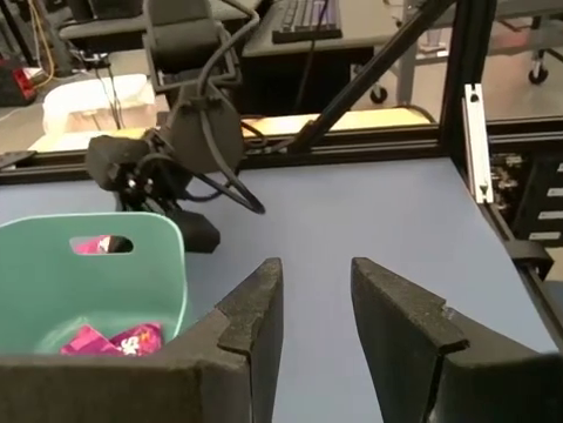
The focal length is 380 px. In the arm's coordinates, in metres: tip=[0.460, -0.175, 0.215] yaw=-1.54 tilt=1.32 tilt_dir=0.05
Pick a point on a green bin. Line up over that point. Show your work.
Green bin: at (8, 299)
Going straight down, the gripper lands: below the image
Offset right in the image ≈ -0.263 m
Offset up in the image ≈ 0.152 m
Image right, in the arm's axes = (cos(yaw), sin(yaw)) = (cos(-1.54), sin(-1.54)) = (0.031, -1.000)
Image up, in the arm's axes = (-sin(yaw), cos(yaw)) = (1.000, 0.031)
Move = offset right × image right + offset up × image up = -0.263 × (0.031, -1.000) + 0.152 × (1.000, 0.031) = (0.144, 0.268) m
Target = tip + move = (0.460, -0.175) + (0.144, 0.268) = (0.604, 0.093) m
Length of the move = √(0.144² + 0.268²) = 0.304 m
Lined up before the move (within 0.02 m)? 0.304 ≥ 0.02, so no
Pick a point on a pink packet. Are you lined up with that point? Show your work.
Pink packet: at (138, 341)
Going straight down, the gripper lands: below the image
Offset right in the image ≈ -0.156 m
Offset up in the image ≈ 0.138 m
Image right, in the arm's axes = (cos(yaw), sin(yaw)) = (cos(-1.54), sin(-1.54)) = (0.031, -1.000)
Image up, in the arm's axes = (-sin(yaw), cos(yaw)) = (1.000, 0.031)
Move = offset right × image right + offset up × image up = -0.156 × (0.031, -1.000) + 0.138 × (1.000, 0.031) = (0.133, 0.160) m
Target = tip + move = (0.460, -0.175) + (0.133, 0.160) = (0.593, -0.015) m
Length of the move = √(0.133² + 0.160²) = 0.208 m
Lined up (within 0.02 m)? 0.208 ≥ 0.02, so no
